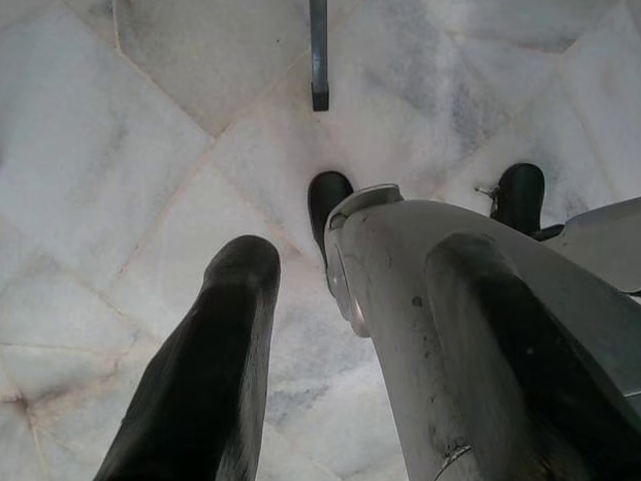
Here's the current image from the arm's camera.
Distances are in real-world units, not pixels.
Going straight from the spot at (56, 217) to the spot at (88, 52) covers nine inches.
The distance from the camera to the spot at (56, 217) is twenty-three inches.
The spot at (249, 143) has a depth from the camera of twenty-three inches.
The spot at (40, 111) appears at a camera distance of twenty-two inches.
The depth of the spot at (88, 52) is twenty-one inches.
